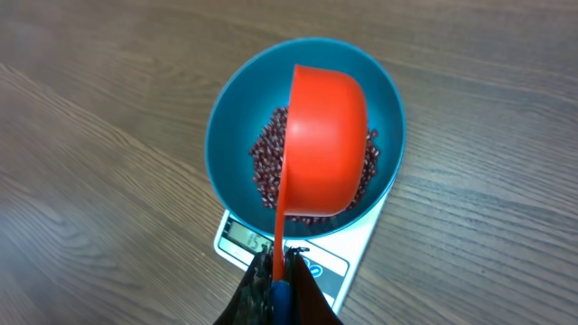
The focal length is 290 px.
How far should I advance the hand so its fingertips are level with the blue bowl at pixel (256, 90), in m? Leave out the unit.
0.217
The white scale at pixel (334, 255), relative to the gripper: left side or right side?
right
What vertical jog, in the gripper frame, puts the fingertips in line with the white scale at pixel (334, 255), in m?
down: 0.130
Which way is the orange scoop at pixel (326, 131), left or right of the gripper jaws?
right
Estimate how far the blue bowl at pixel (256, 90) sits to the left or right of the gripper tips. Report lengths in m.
left: 0.031
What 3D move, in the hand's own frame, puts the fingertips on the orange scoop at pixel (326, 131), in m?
right: 0.012, up: 0.043, forward: 0.011
